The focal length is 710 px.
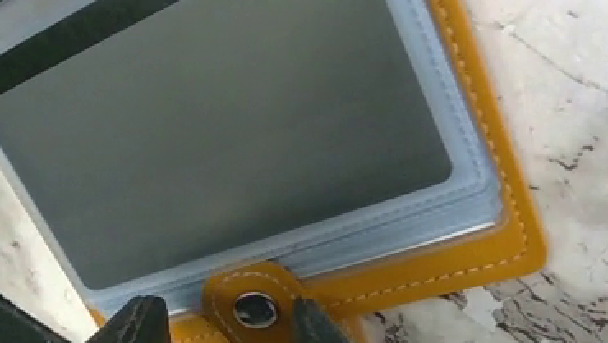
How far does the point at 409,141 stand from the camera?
12.8 cm

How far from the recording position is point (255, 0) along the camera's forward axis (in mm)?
123

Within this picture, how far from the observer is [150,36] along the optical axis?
0.129 metres

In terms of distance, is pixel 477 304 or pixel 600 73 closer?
pixel 600 73

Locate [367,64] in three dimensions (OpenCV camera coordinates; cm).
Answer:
(1.0, -1.8, 12.4)

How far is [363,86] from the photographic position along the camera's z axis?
0.412 feet

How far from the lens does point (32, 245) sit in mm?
171

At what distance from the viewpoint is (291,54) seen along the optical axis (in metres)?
0.126

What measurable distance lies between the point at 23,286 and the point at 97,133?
2.43 inches

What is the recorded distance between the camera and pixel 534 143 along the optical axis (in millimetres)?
132

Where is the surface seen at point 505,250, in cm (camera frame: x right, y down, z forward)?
(3.7, 1.5, 13.6)

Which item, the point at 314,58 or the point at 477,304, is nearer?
the point at 314,58

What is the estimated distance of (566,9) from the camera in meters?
0.123

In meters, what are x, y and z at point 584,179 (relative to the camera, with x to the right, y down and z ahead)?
(0.050, 0.002, 0.132)

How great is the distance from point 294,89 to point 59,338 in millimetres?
100

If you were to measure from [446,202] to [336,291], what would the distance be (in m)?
0.030

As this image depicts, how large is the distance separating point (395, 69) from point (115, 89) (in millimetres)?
52

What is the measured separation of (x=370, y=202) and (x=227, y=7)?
44mm

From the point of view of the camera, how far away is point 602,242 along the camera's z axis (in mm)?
135
